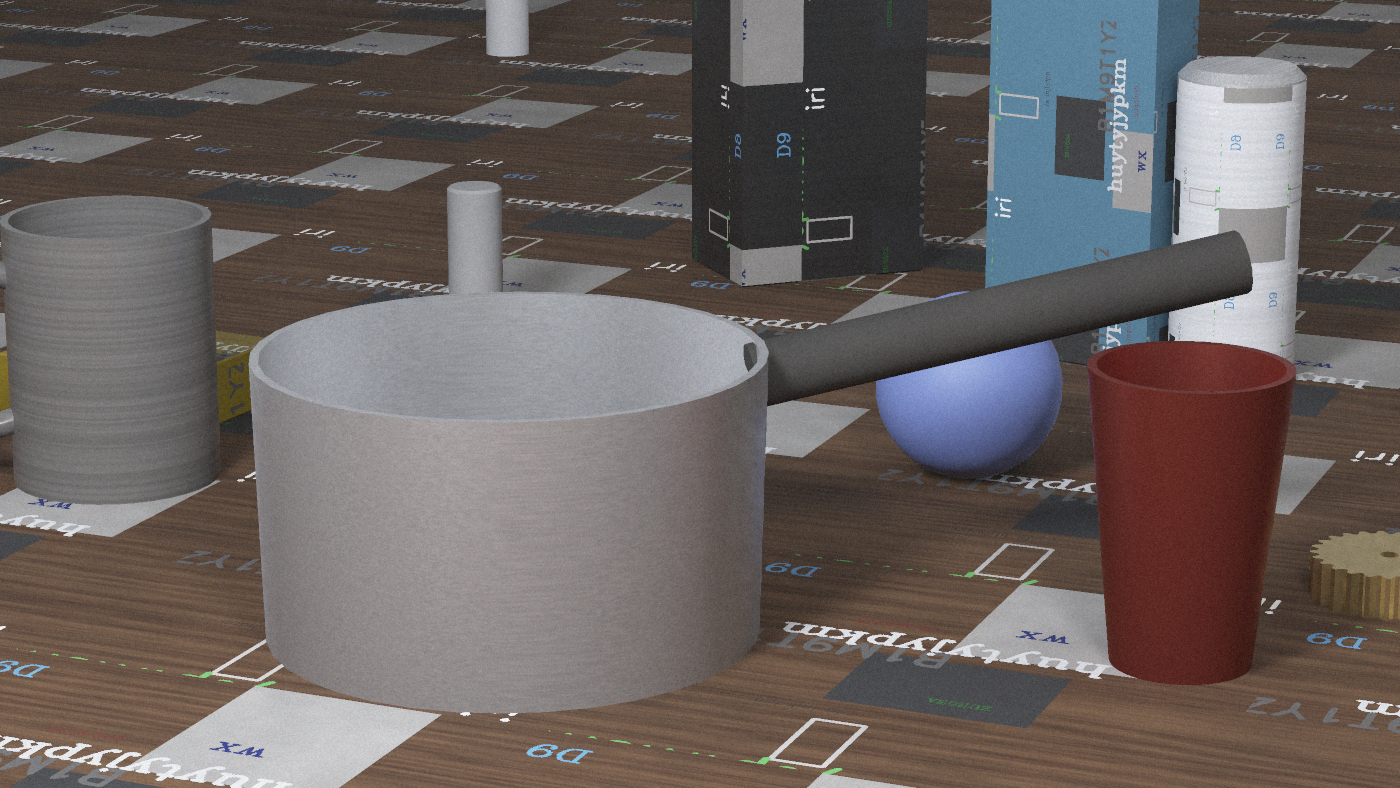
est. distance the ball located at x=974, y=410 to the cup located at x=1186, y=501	0.21 meters
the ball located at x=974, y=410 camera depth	1.28 meters
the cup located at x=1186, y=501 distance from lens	1.07 meters
